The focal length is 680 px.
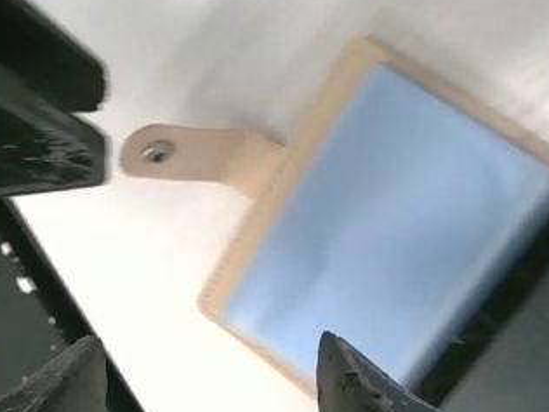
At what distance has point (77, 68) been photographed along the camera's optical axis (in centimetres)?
18.4

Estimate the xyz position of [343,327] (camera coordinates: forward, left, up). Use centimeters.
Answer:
(21.9, -2.2, -3.9)

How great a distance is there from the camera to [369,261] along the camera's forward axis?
21.4 centimetres

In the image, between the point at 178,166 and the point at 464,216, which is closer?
the point at 464,216

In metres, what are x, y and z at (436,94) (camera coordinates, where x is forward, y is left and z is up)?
(0.204, -0.047, 0.032)

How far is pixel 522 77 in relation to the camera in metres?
0.19

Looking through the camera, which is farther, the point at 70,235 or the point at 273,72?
the point at 70,235

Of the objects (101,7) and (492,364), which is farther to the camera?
(101,7)

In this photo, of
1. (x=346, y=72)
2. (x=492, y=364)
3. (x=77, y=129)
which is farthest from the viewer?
(x=346, y=72)

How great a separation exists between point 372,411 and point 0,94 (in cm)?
10.1

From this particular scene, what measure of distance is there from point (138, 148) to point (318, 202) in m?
0.06

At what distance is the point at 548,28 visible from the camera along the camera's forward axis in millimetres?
190

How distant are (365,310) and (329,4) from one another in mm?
96

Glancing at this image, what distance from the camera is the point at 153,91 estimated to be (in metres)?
0.25

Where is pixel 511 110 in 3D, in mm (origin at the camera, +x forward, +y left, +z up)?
(195, -65, 26)

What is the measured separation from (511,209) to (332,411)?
0.309 ft

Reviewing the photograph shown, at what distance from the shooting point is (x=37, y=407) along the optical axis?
9.7cm

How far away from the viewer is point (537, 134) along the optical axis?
0.630ft

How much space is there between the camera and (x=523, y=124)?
19.4 cm

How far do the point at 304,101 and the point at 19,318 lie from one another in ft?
0.53

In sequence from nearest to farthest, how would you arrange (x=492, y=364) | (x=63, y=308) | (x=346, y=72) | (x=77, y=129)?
(x=77, y=129), (x=492, y=364), (x=346, y=72), (x=63, y=308)

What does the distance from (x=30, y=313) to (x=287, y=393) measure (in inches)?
4.88

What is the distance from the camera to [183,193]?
248mm
